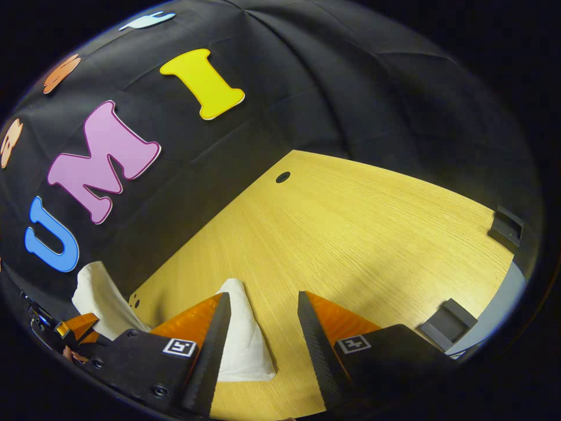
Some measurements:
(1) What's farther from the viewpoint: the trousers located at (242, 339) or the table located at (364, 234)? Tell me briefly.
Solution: The table, it's more distant.
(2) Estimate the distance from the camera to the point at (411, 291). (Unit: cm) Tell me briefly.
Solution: Depth: 16.8 cm.
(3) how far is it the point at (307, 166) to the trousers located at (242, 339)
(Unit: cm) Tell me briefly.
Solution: The distance is about 50.4 cm.
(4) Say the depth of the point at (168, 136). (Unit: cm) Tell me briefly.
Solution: 46.1 cm.
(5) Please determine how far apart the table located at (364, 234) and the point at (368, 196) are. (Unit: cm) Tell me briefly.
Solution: They're about 9.0 cm apart.
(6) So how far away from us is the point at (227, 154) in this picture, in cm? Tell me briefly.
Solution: Its depth is about 58.1 cm.
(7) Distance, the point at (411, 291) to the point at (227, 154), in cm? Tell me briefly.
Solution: They're about 62.3 cm apart.
